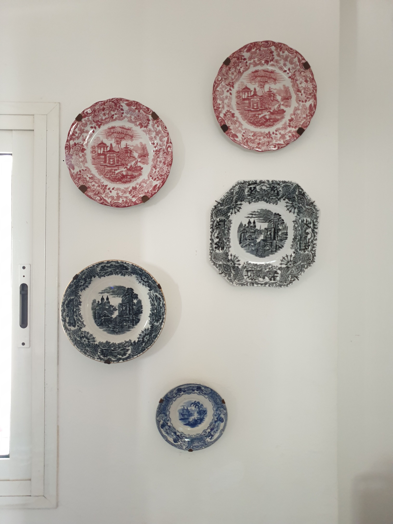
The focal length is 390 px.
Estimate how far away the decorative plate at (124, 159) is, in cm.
91.7
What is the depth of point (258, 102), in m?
0.913
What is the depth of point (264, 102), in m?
0.913
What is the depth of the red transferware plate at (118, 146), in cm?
91.7
